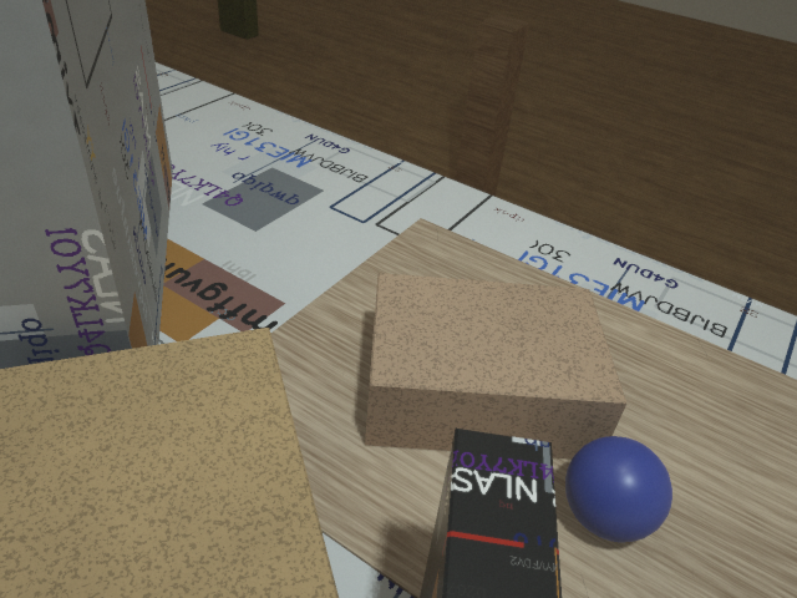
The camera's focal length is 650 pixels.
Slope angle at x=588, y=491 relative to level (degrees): 65
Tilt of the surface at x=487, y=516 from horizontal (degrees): 0
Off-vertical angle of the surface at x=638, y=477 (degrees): 67
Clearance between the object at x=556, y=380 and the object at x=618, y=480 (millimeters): 7
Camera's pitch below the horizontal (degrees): 40
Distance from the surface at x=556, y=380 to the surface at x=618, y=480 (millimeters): 47
